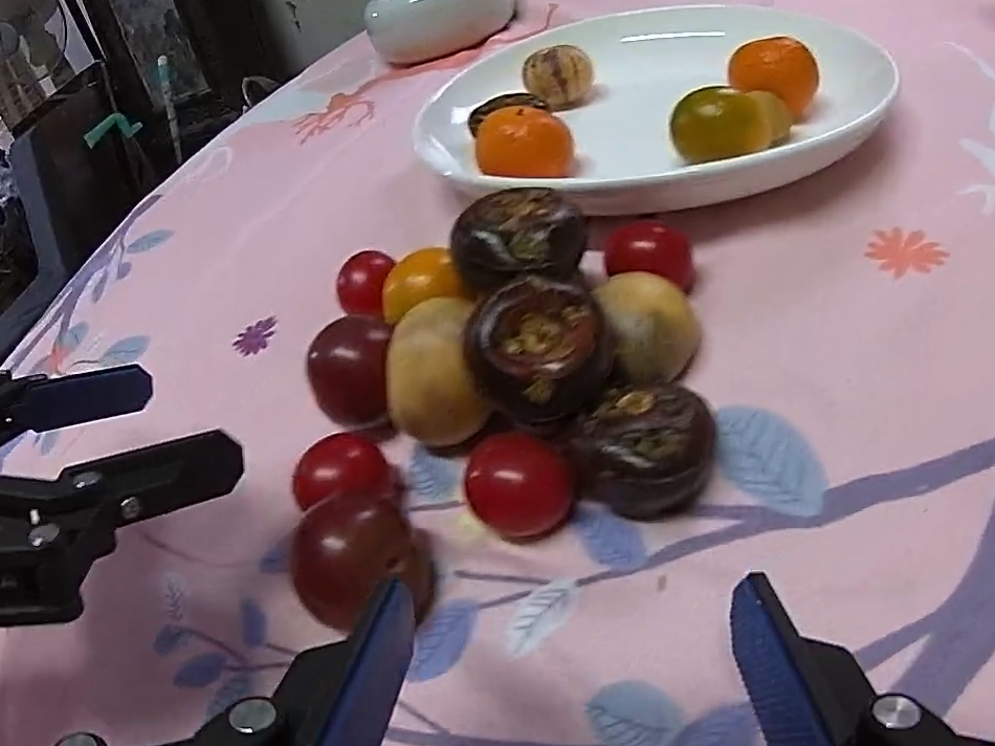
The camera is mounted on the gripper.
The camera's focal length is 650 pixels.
- A curtain is raised over the photo from its bottom edge. Which of the dark brown fruit at (645, 446) or the white jar gets covered first?
- The dark brown fruit
- Coming at the white jar from the same side as the dark brown fruit at (645, 446): is that the left or right in the camera image?
- Right
- Would the dark brown fruit at (645, 446) need a longer hook than the white jar to pull it in to the camera?
- No
- Suppose someone mistakenly exchanged the positions of the dark brown fruit at (645, 446) and the white jar. Would the white jar end up on the left or right of the dark brown fruit at (645, 446) from this camera's view?
- Right
